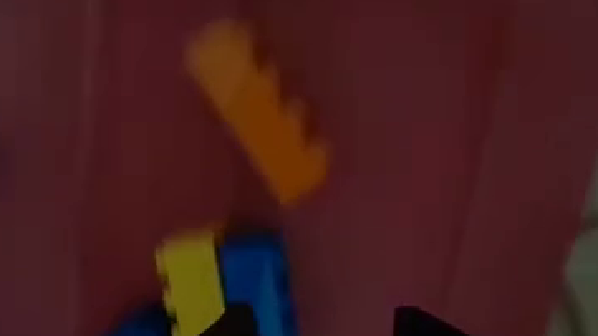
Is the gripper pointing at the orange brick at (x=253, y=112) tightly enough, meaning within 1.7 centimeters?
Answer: nope
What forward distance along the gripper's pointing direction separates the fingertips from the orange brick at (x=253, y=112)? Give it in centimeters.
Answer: 9.8 centimeters.
